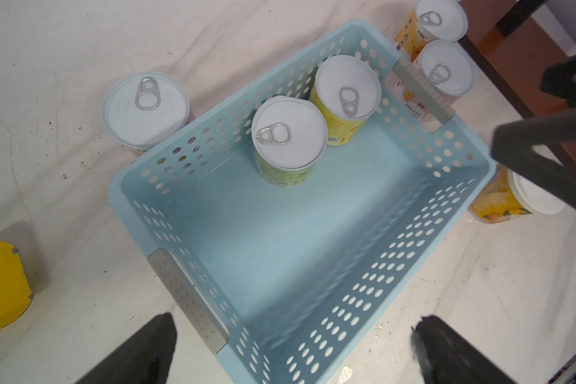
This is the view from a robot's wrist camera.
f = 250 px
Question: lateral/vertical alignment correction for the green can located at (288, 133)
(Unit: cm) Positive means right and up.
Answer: [-1.0, 2.0]

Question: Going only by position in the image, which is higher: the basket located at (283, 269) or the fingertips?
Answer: the basket located at (283, 269)

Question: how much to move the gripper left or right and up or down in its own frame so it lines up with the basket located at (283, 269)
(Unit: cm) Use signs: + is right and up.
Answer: [-1.6, -10.8]

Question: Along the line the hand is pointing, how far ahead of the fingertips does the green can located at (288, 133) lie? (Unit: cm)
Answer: 18.1

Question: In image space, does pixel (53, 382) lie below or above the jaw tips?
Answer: below

